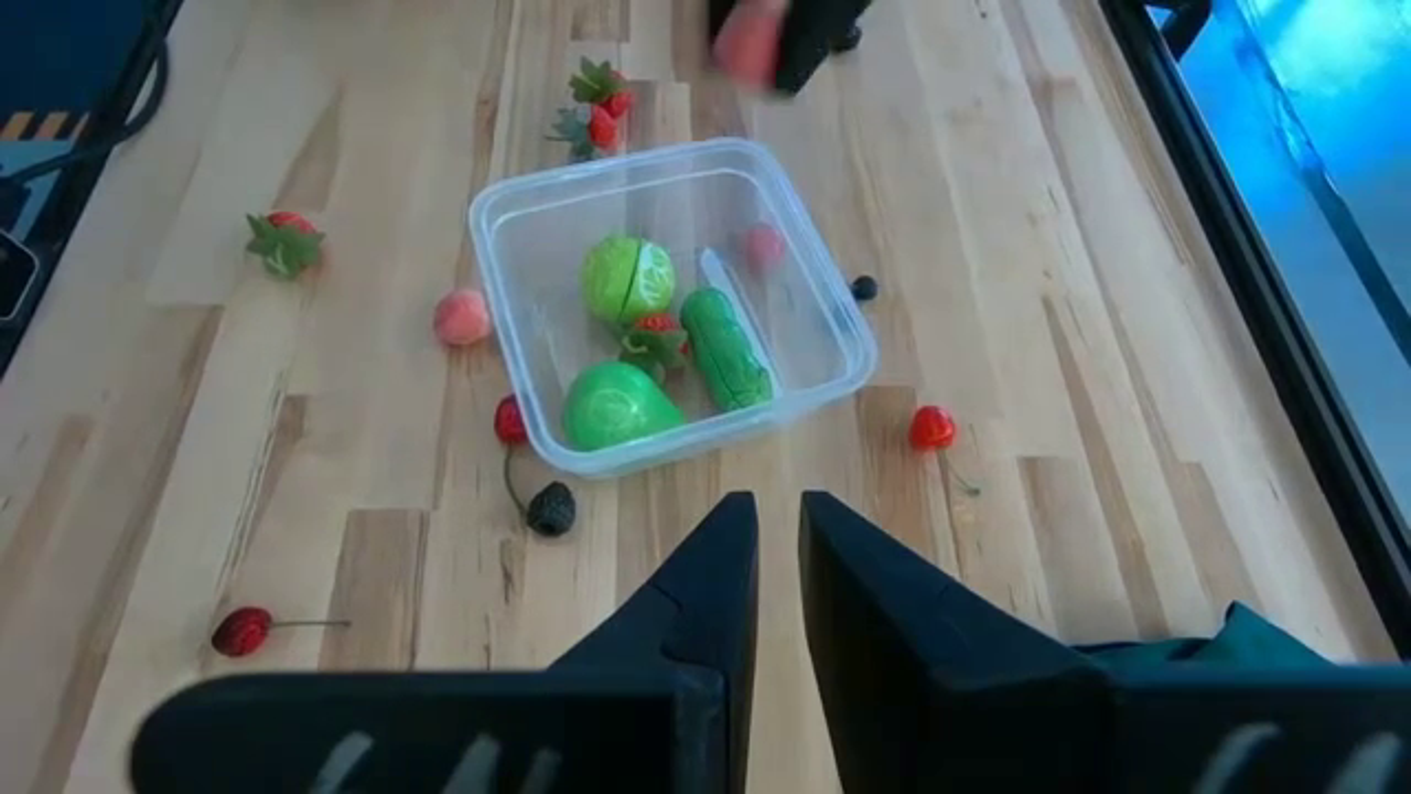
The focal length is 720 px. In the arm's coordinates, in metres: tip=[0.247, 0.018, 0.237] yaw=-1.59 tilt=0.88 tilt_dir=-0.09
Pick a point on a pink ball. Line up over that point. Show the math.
Pink ball: pixel (459, 316)
Where the gripper would land: (689, 711)
Offset right in the image ≈ -0.132 m
Offset up in the image ≈ 0.196 m
Image right, in the arm's axes = (cos(yaw), sin(yaw)) = (cos(-1.59), sin(-1.59)) = (-0.019, -1.000)
Image up, in the arm's axes = (-sin(yaw), cos(yaw)) = (1.000, -0.019)
Move = offset right × image right + offset up × image up = -0.132 × (-0.019, -1.000) + 0.196 × (1.000, -0.019) = (0.199, 0.128) m
Goal = tip + move = (0.247, 0.018) + (0.199, 0.128) = (0.446, 0.146) m
Distance to move = √(0.199² + 0.128²) = 0.237 m
Lined up before the move (within 0.02 m)? 0.237 ≥ 0.02, so no
